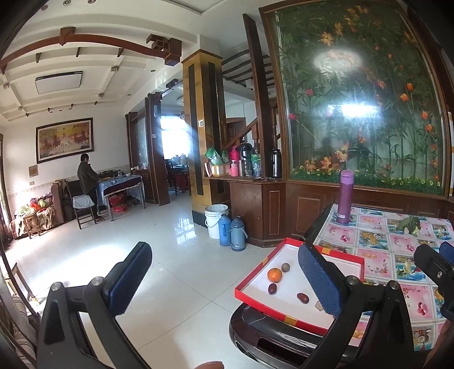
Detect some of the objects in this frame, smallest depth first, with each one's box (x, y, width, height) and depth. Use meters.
brown round nut: [297, 293, 12, 11]; 0.285 m
brown round nut: [268, 283, 9, 12]; 0.322 m
orange fruit: [267, 268, 15, 15]; 0.351 m
purple bottle: [337, 169, 17, 55]; 0.573 m
black thermos: [271, 149, 11, 29]; 1.729 m
blue thermos: [230, 216, 18, 35]; 1.769 m
blue thermos: [218, 214, 14, 32]; 1.868 m
pink bottle: [229, 160, 10, 17]; 1.990 m
white bucket: [205, 204, 24, 35]; 2.016 m
pink bottle: [230, 146, 10, 18]; 2.120 m
wooden chair: [64, 179, 33, 51]; 2.248 m
wooden chair: [165, 160, 17, 36]; 4.512 m

